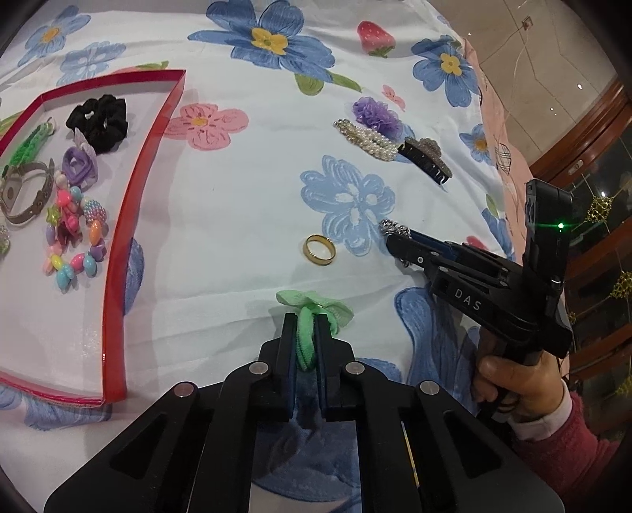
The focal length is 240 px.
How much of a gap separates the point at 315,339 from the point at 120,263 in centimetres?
10.3

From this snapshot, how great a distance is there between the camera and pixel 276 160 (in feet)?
0.65

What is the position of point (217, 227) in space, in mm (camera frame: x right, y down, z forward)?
(-56, -21, 148)

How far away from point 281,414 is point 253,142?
8.06 inches

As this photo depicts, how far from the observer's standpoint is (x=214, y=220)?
14.9 cm

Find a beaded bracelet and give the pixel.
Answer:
(75, 237)

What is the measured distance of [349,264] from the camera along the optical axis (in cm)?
17.9

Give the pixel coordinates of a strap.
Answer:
[28,193]

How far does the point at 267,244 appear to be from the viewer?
0.515 feet

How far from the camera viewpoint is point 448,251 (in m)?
0.19

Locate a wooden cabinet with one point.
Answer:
(593,166)

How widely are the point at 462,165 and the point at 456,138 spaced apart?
82 mm

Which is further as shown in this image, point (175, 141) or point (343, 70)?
point (343, 70)

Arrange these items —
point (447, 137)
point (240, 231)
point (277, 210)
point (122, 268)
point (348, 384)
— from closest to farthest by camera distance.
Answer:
point (348, 384), point (122, 268), point (240, 231), point (277, 210), point (447, 137)

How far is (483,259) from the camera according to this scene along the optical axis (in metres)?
0.18

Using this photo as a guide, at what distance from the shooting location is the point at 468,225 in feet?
1.06

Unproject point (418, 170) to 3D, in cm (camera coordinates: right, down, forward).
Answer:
(16.4, -12.8, 30.6)

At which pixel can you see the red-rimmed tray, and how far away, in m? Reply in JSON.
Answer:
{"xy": [134, 190], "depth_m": 0.112}

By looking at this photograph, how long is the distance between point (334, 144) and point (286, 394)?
245mm

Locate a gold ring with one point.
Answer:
(319,250)

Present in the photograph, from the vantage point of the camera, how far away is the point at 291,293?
0.440 feet

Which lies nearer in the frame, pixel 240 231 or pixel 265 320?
pixel 265 320

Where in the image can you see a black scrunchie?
[99, 120]
